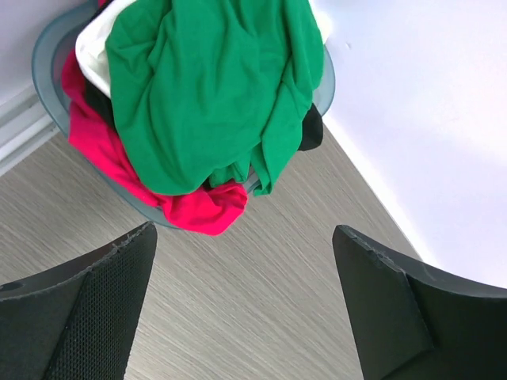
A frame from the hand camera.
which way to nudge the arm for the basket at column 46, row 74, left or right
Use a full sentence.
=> For alignment with the basket at column 46, row 74, the direction of travel is left.
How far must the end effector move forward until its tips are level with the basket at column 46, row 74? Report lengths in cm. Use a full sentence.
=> The forward offset of the basket at column 46, row 74 from the gripper's fingertips along the approach axis is 18.7 cm.
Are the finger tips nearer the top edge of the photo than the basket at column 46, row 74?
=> No.
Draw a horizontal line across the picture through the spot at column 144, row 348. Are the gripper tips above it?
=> Yes.
